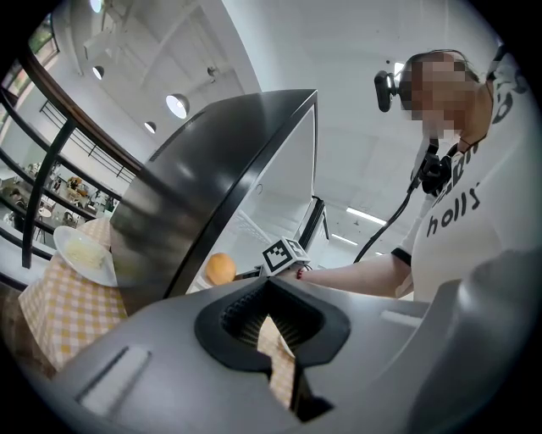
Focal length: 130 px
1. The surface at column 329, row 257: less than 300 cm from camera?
no
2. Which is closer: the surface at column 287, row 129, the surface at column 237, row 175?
the surface at column 237, row 175
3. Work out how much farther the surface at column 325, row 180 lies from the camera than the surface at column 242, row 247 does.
316.7 cm
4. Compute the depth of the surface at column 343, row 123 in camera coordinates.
200.9 cm
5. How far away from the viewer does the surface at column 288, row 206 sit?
52.0 cm
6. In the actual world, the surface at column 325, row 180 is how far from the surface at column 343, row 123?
182.5 cm
